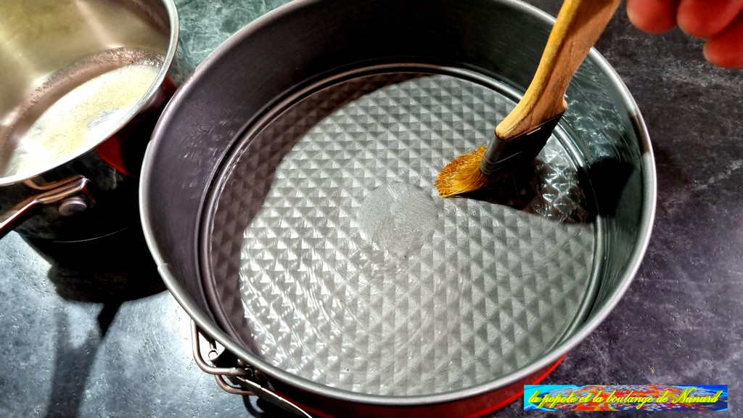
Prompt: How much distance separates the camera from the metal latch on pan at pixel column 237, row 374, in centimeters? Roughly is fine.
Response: 29 centimeters

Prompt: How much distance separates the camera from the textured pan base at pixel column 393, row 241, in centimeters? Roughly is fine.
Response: 37 centimeters

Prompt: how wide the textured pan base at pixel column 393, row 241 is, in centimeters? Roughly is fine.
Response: 24 centimeters

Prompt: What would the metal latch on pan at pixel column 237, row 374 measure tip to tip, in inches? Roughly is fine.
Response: 3 inches

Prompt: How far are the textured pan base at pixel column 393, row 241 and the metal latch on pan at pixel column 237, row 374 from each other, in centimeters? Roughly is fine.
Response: 13 centimeters

